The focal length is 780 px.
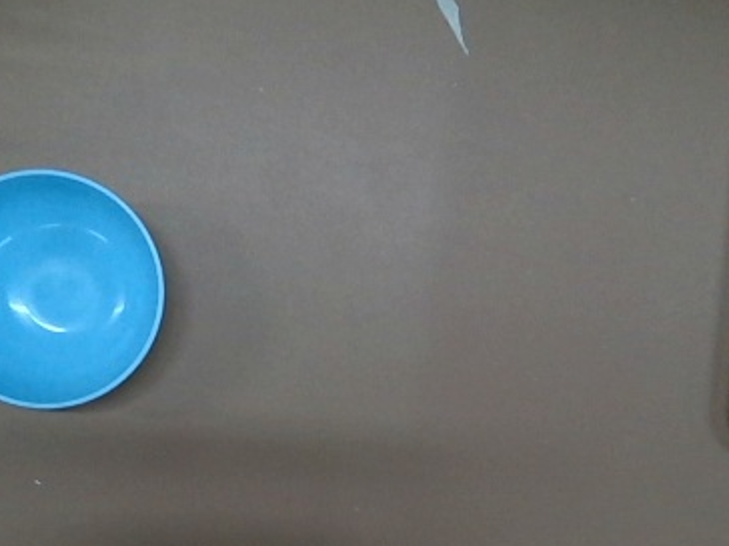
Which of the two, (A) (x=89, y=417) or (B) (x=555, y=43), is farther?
(B) (x=555, y=43)

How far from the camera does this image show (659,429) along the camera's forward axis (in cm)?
53.1

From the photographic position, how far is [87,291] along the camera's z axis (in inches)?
18.37

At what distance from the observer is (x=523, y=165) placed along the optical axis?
522mm

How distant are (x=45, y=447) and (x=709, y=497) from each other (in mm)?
446

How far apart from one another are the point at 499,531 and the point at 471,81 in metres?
0.295

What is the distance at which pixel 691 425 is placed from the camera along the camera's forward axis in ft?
1.754

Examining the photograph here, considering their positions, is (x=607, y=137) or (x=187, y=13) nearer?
(x=187, y=13)

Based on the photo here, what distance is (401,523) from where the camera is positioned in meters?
0.502

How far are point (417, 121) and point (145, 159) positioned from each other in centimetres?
17.4

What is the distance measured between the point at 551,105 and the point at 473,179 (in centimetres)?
7.0

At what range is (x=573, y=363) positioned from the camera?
523 mm

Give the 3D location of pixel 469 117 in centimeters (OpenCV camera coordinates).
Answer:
(6.6, -9.9, 51.7)

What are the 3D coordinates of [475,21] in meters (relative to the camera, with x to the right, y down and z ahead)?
(0.069, -0.159, 0.519)

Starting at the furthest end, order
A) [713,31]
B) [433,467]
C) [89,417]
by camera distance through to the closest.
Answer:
[713,31], [433,467], [89,417]

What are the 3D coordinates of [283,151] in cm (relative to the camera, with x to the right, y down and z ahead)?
(-5.2, -7.6, 49.8)

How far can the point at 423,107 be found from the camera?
51.3cm

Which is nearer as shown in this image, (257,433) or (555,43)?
(257,433)

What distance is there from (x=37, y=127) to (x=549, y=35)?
0.330m

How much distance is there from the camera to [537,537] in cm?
51.6

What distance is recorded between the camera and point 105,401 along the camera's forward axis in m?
0.476

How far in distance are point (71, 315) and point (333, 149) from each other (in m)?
0.194

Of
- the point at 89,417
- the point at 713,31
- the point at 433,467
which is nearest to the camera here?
the point at 89,417
